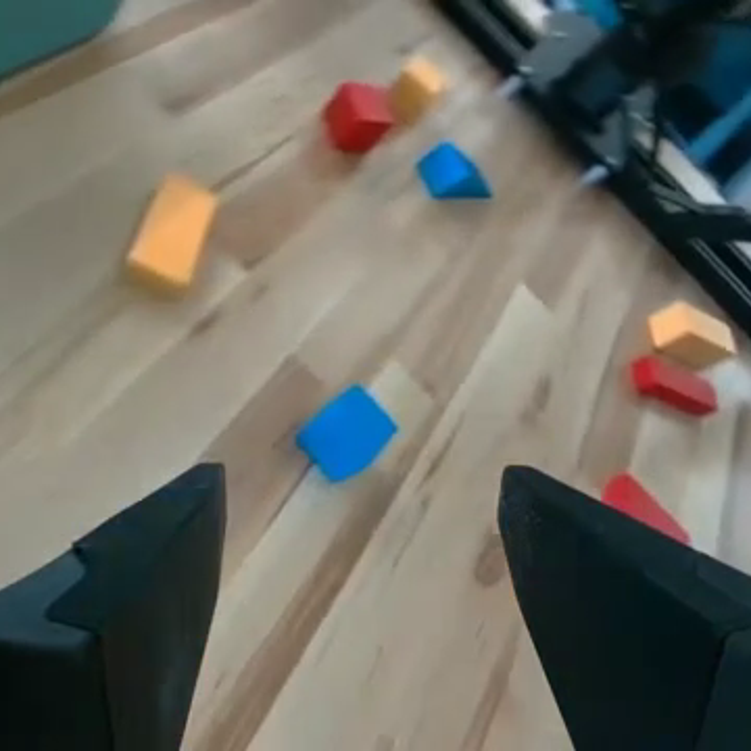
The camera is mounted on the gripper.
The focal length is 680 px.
A gripper closing on the orange bar at x=172, y=230 needs an opening of about 3.3 centimetres.
From the lens, the blue cube at x=347, y=434 is about 31.4 centimetres away.
